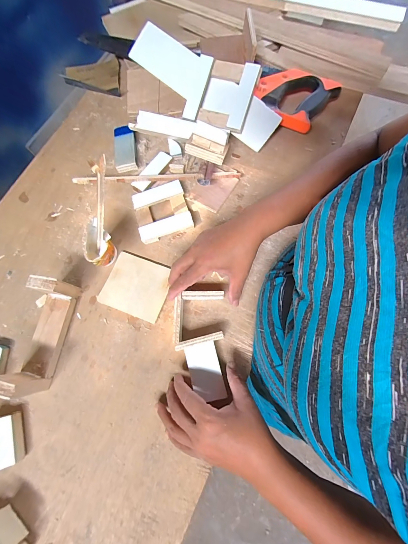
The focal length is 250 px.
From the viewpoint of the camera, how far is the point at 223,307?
0.398 m

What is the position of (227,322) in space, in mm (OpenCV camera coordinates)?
(36, 78, 391)

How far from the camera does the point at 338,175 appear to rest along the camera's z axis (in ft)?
1.057

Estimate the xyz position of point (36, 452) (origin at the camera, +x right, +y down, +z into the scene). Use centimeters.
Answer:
(-22.9, 24.7, 34.5)

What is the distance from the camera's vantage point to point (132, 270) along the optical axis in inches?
16.28

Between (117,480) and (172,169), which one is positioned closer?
(117,480)

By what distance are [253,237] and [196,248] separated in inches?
3.10

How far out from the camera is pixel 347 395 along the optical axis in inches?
6.94

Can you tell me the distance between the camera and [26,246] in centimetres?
43.3

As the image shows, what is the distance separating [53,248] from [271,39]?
60.0cm

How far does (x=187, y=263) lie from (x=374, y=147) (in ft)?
0.913

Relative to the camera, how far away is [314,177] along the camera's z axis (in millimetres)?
331

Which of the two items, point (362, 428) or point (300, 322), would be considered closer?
point (362, 428)

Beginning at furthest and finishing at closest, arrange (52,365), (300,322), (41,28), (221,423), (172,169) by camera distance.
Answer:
(41,28) → (172,169) → (52,365) → (221,423) → (300,322)

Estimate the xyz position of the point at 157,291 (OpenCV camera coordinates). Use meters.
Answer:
(-0.075, 0.032, 0.405)

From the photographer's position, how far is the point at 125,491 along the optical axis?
0.330 m

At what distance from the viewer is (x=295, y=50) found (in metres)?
0.509

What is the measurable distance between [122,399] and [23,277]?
0.846 ft

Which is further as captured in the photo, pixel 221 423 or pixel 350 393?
pixel 221 423

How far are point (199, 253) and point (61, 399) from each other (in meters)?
0.290

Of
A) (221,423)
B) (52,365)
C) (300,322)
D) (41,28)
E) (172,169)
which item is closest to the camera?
(300,322)

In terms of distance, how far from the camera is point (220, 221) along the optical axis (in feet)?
1.441

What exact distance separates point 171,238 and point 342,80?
467mm
